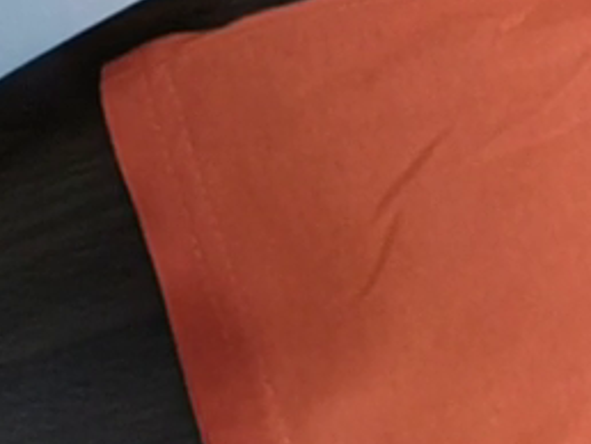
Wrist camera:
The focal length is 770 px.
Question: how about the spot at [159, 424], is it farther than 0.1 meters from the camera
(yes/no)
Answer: yes

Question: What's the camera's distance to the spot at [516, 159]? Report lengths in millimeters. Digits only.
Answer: 176

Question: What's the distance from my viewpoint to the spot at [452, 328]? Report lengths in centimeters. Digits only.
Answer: 17.3

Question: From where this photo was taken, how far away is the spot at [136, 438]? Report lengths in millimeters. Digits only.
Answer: 181

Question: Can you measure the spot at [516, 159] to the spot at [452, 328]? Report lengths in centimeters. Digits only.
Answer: 4.3

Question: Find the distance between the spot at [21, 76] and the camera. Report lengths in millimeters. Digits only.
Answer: 197

